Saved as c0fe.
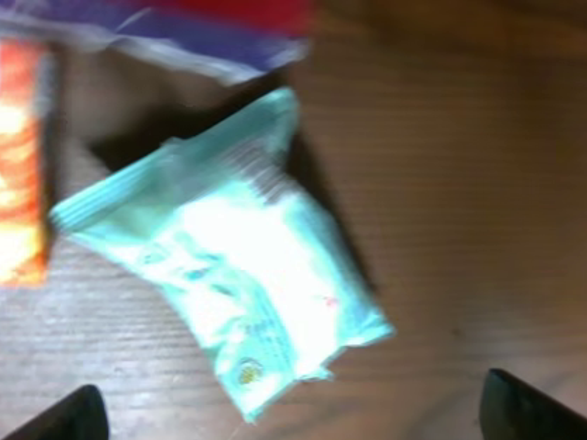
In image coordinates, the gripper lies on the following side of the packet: right.
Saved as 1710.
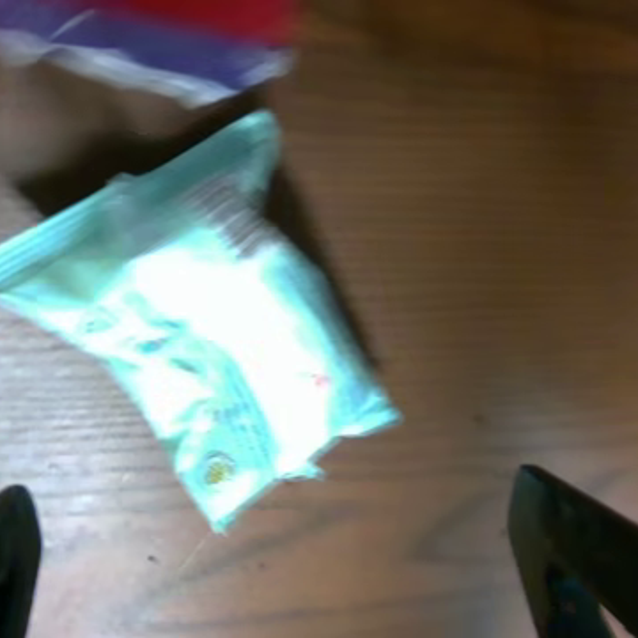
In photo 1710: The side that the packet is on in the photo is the left.
